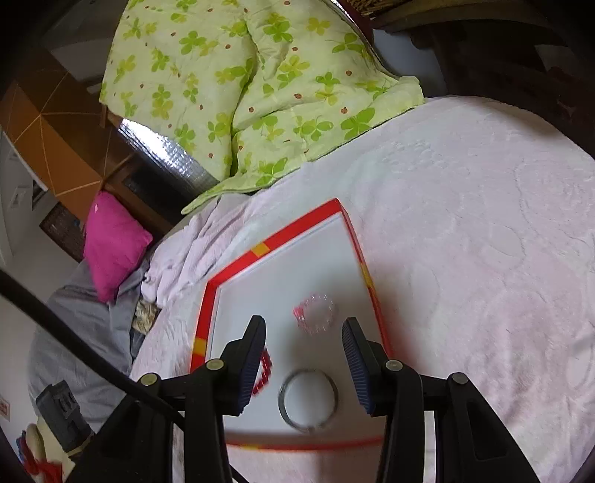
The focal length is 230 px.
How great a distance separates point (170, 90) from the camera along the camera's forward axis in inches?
21.51

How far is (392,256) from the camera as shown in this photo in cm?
22.2

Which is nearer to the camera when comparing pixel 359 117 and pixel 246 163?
pixel 359 117

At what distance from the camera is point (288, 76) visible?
20.84 inches

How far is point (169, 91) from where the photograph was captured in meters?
0.550

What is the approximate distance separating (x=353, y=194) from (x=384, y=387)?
0.292 meters

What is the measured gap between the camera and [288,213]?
16.17 inches

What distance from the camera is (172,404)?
63 millimetres

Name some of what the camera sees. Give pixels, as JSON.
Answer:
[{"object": "clear pink bracelet", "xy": [314, 312]}]

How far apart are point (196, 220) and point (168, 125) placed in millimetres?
511

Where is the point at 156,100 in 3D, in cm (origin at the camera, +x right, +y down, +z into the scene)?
(-54.8, -60.7, 56.6)

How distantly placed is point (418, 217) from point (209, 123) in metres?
0.722

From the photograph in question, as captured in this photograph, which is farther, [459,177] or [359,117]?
[359,117]

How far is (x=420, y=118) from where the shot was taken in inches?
13.29

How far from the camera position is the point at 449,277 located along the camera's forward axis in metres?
0.174

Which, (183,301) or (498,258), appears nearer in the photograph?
(498,258)

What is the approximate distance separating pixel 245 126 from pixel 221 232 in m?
0.394

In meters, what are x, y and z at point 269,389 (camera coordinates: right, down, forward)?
(-0.034, 0.135, 0.214)
